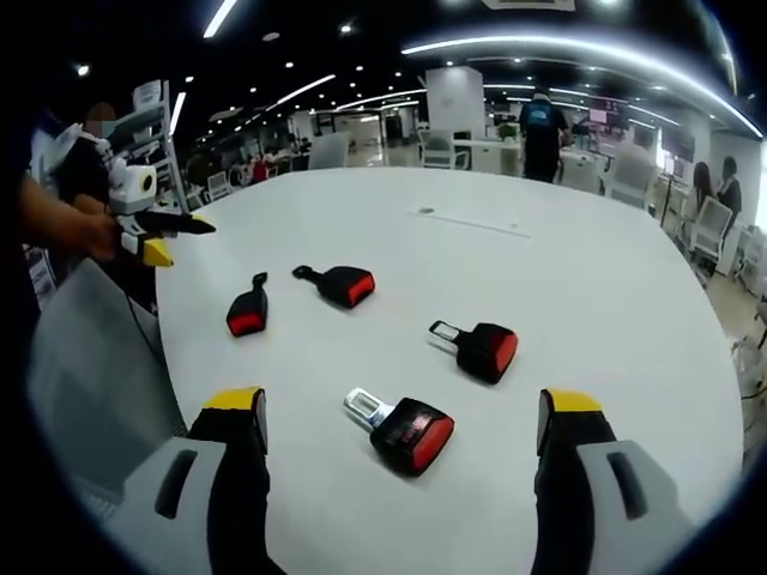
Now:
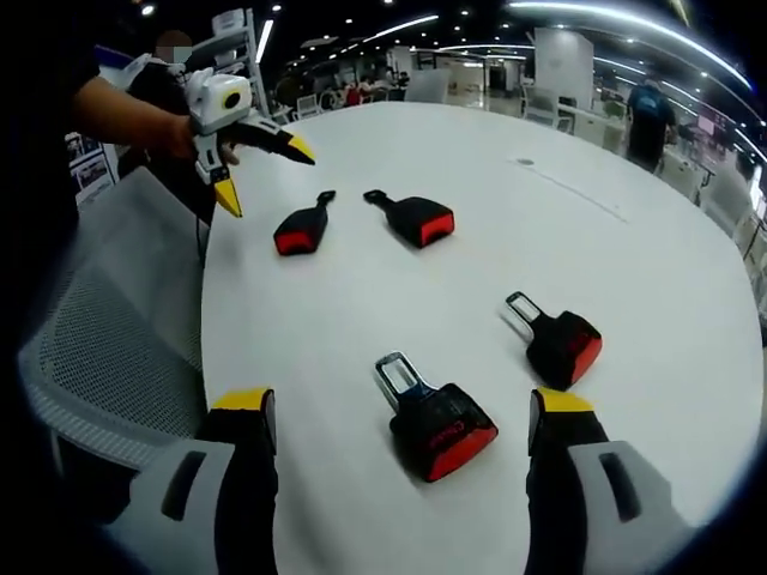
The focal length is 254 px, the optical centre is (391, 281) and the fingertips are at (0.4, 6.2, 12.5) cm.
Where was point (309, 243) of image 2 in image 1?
[259, 322]
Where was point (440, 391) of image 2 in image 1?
[398, 405]
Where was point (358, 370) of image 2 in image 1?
[329, 410]
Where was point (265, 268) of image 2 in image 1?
[226, 350]
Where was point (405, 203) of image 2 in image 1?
[330, 273]
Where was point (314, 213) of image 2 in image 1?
[255, 295]
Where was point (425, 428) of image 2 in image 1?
[396, 433]
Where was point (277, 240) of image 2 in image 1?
[230, 324]
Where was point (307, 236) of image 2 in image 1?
[256, 316]
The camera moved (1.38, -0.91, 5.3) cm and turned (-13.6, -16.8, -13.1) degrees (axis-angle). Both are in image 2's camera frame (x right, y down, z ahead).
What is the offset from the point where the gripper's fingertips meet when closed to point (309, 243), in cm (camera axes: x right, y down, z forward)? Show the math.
Match in image 1: (259, 322)
Lens distortion: too large to triangulate
Depth by eye ≈ 27.1 cm
Right of the camera ≈ -9.2 cm
Down from the camera ≈ -4.3 cm
Offset = (right, down, depth) − fingertips = (-9.2, -4.3, 27.1) − (0.4, 6.2, 12.5) = (-9.6, -10.5, 14.6) cm
If I closed now, would that point be between the fingertips? no
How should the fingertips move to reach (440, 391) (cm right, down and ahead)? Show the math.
Match in image 1: (398, 405)
Lens distortion: small
Corrected for the turn = (398, 405) rotated by (13.6, 16.8, 13.1) degrees = (450, 347)
Shift in y = 347 − 391 = -44 px
Pixels from centre = 347 − 281 = 66 px
Depth = (focal length × move down − pixels from centre × move ahead) / shift = (254 × (-0.91) − 66 × 5.3) / (-44) = (-231.14 − 349.8) / (-44) = -580.94 / (-44) = 13.2 cm
Right of the camera ≈ 2.7 cm
Down from the camera ≈ 6.2 cm
Offset = (right, down, depth) − fingertips = (2.7, 6.2, 13.2) − (0.4, 6.2, 12.5) = (2.3, 0.0, 0.7) cm
If I closed now, would that point be between the fingertips? maybe
